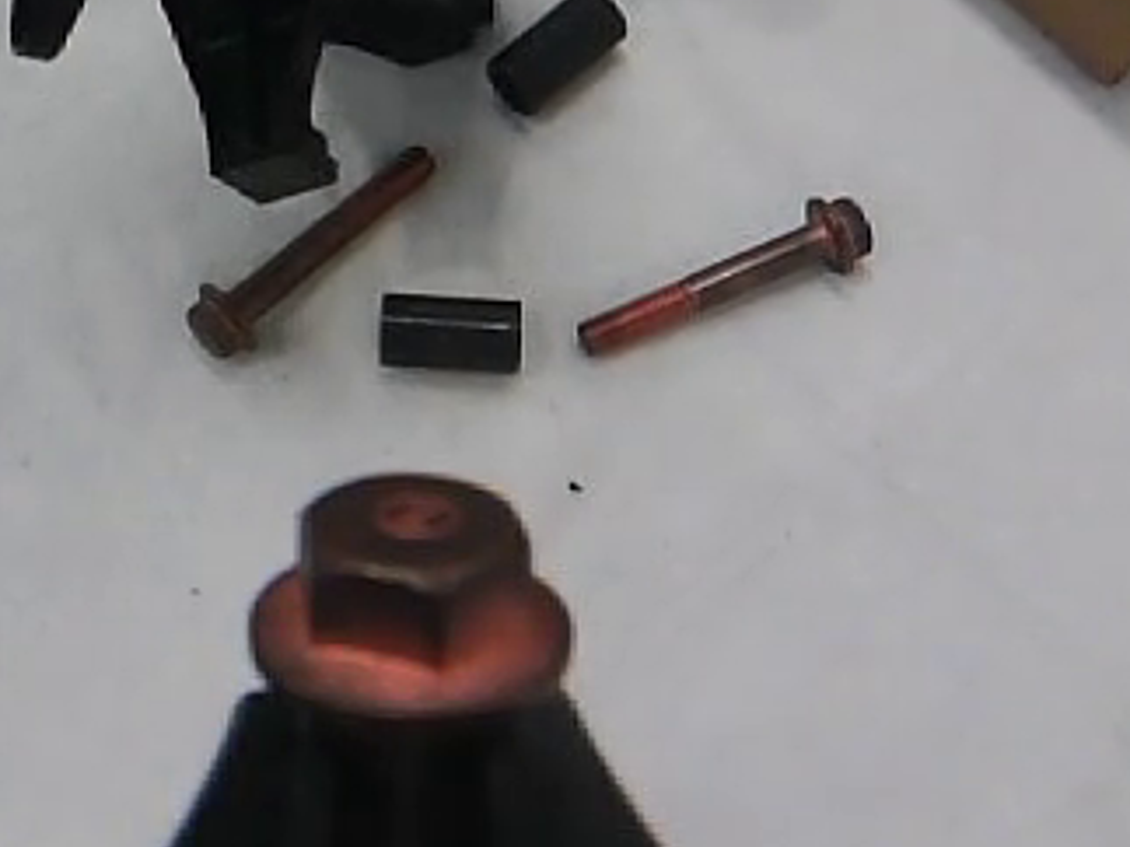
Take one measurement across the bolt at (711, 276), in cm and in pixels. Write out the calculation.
Actual span ≈ 6.7 cm
Endpoints: (600, 315), (865, 224)
Apparent span = √((865 − 600)² + (315 − 224)²) = 280 px
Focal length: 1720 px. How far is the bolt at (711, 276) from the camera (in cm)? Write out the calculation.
Depth = focal length × actual span / apparent span = 1720 × 6.7 / 280 = 41.2 cm
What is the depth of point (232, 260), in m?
0.436
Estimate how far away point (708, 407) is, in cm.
42.2
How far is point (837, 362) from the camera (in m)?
0.425
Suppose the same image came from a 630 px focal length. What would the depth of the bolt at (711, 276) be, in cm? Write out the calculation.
Depth = focal length × actual span / apparent span = 630 × 6.7 / 280 = 15.1 cm
